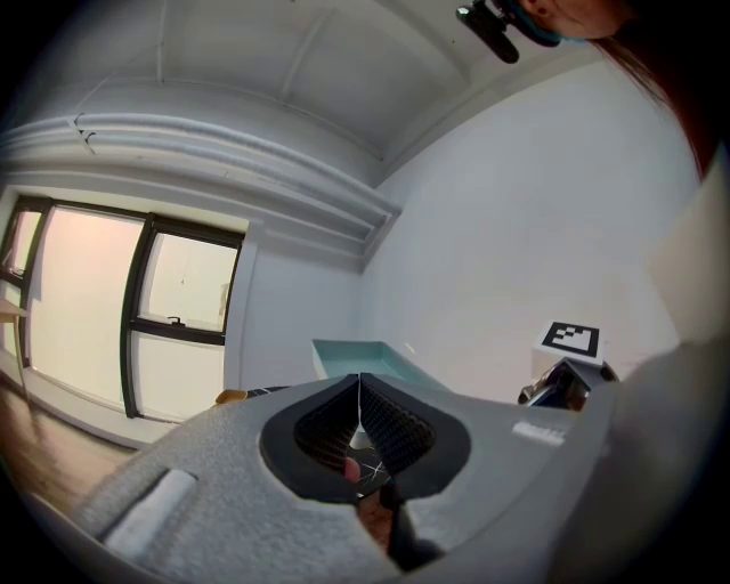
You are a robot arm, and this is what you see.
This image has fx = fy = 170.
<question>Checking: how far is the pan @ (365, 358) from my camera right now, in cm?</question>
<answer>33</answer>
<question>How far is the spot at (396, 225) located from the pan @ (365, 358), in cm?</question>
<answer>126</answer>
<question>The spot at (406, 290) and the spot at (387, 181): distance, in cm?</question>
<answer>119</answer>
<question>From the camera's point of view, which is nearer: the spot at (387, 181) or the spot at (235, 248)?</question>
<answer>spot at (235, 248)</answer>
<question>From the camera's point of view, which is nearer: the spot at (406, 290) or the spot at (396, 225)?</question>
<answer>spot at (406, 290)</answer>
